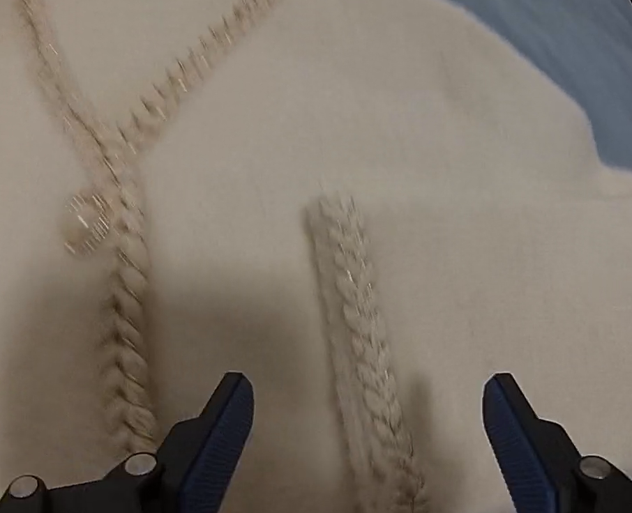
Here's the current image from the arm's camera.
How much depth separates pixel <409, 447> from pixel <629, 23>?
Options: 27.2 centimetres | 4.0 centimetres | 14.3 centimetres | 7.5 centimetres

27.2 centimetres

Please tell me the depth of pixel <506, 39> as seen from the camera.
Options: 25.9 centimetres | 49.7 centimetres | 183.0 centimetres | 95.4 centimetres

25.9 centimetres

Pixel <43, 35> is how far from the camera?
Options: 14.5 centimetres | 28.7 centimetres

14.5 centimetres

State how much farther from the camera pixel <427, 109> is than pixel <59, 233>.
Options: 7.0 centimetres | 11.7 centimetres

7.0 centimetres

